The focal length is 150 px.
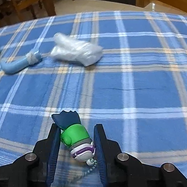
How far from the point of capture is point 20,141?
0.145 meters

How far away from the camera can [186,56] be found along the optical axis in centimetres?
19.3

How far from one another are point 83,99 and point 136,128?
0.216ft

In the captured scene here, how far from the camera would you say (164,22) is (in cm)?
25.7

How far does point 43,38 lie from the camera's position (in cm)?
26.8

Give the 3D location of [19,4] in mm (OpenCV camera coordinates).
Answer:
(-633, -780, 1045)

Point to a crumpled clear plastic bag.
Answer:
(76, 52)

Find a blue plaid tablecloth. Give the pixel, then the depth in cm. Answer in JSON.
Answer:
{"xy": [155, 78], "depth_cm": 17.5}

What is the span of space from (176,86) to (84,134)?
0.411 ft

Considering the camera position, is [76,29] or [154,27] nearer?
[154,27]

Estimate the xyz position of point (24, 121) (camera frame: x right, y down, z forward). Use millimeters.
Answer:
(-78, 32, 160)

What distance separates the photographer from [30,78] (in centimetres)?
20.1

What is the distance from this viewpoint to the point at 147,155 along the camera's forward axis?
0.123 metres

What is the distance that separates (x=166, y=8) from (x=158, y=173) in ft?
6.661

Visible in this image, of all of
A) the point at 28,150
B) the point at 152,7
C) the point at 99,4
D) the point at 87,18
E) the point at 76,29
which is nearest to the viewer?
the point at 28,150

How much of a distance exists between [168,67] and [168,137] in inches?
3.80

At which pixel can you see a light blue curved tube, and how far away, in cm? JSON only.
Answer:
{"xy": [19, 64], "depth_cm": 20.6}

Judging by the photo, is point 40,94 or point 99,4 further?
point 99,4

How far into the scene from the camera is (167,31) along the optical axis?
0.775ft

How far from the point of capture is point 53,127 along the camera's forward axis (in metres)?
0.113
